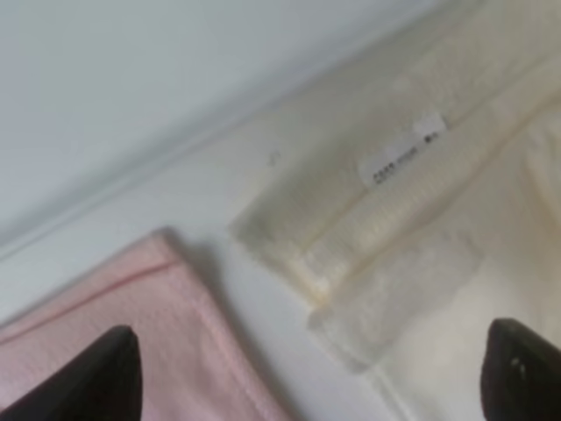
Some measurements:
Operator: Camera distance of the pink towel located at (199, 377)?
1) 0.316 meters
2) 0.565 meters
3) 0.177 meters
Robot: 3
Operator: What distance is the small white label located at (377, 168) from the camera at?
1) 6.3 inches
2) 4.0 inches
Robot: 1
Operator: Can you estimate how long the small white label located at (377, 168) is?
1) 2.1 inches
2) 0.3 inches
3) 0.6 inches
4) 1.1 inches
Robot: 4
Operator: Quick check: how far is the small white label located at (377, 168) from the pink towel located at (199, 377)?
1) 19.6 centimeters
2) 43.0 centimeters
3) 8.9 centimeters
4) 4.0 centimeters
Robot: 3
